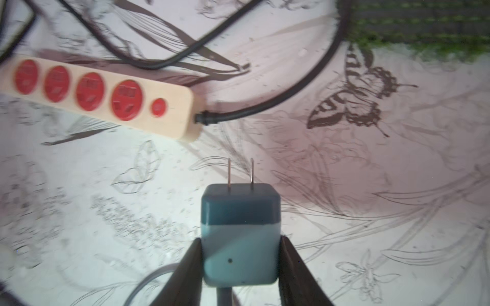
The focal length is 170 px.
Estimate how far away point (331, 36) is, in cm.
16.1
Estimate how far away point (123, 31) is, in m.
0.206
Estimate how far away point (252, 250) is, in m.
0.082
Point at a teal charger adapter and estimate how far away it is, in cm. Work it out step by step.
Pixel: (240, 208)
Endpoints: (201, 224), (280, 224)
Apparent span = 280 - 201 = 79 px
True span ~ 3.8 cm
Distance = focal length * true span / apparent span = 170 * 3.8 / 79 = 8.2 cm
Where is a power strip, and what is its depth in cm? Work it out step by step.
Pixel: (155, 106)
Endpoints: (95, 117), (107, 71)
Apparent span = sqrt((107 - 95)**2 + (117 - 71)**2) = 48 px
True span ~ 4.4 cm
Distance = focal length * true span / apparent span = 170 * 4.4 / 48 = 15.6 cm
